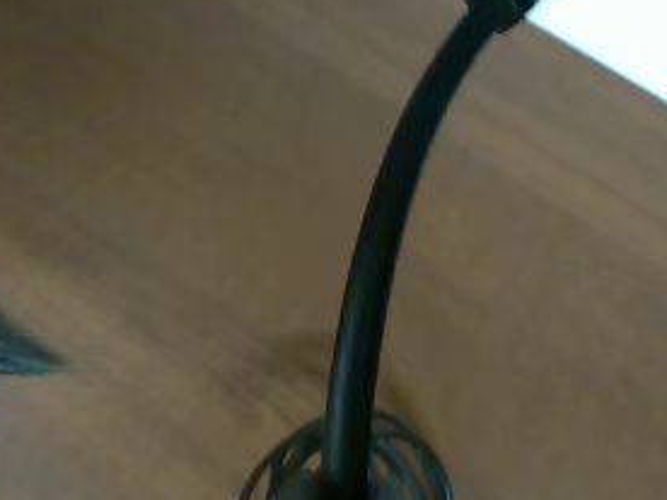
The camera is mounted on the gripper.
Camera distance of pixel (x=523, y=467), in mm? 549 millimetres.
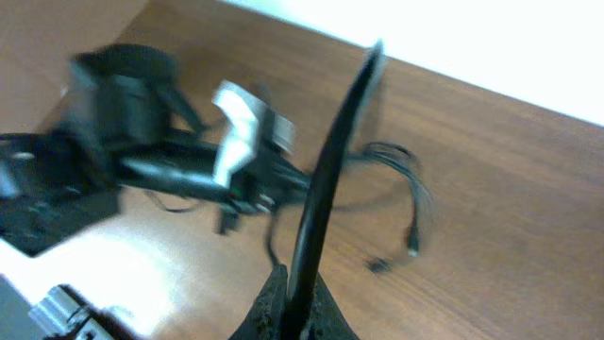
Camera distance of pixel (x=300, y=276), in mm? 77 millimetres.
